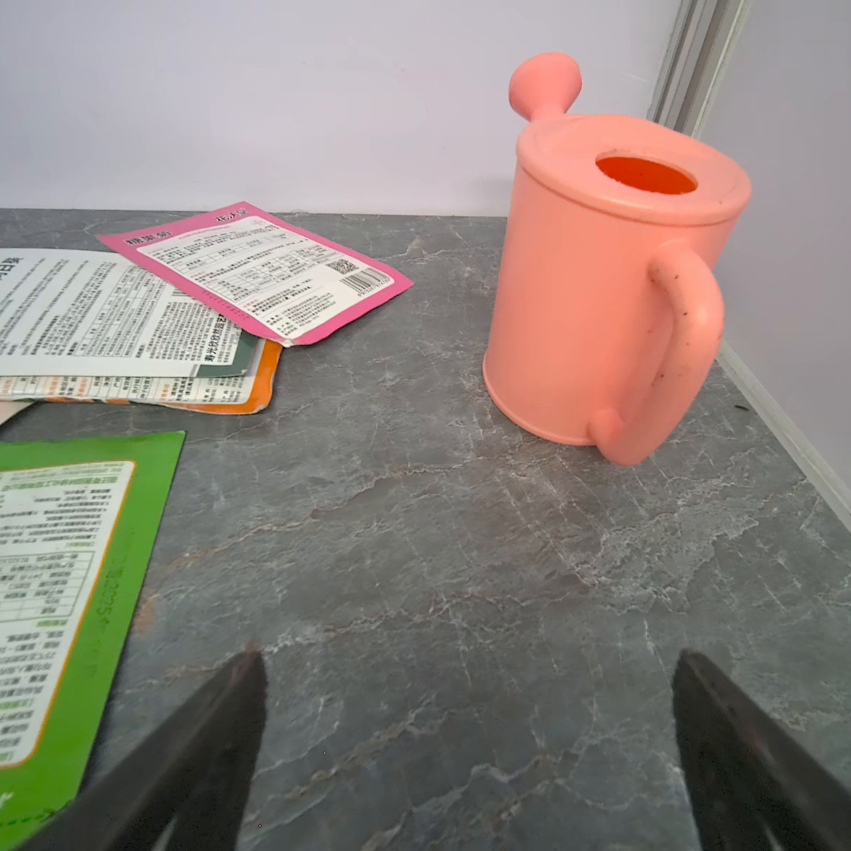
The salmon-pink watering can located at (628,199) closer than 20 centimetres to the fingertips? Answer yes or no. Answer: Yes.
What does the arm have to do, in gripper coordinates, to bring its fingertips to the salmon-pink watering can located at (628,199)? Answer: 5.7 centimetres right, 7.6 centimetres up and 12.1 centimetres forward.
